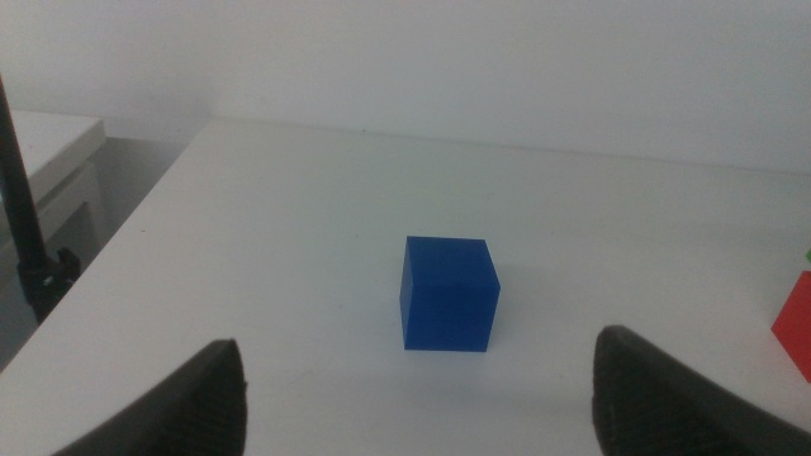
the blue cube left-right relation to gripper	right
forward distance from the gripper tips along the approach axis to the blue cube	18.2 centimeters
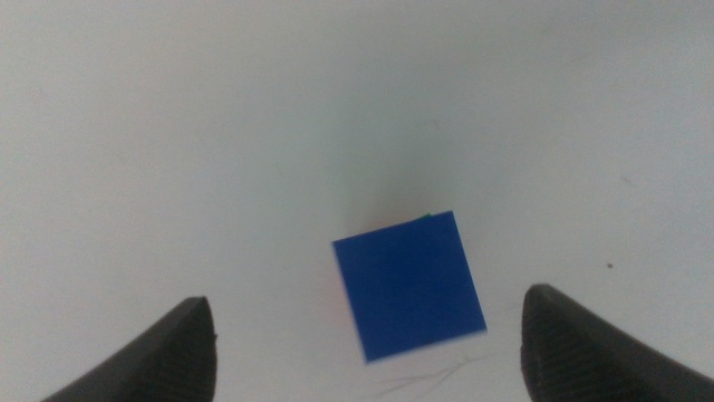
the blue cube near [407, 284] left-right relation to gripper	right
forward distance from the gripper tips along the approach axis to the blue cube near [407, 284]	8.1 centimeters
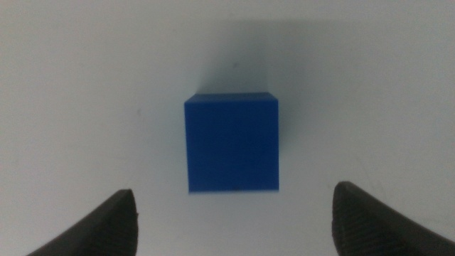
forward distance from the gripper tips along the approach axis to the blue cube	5.5 centimeters
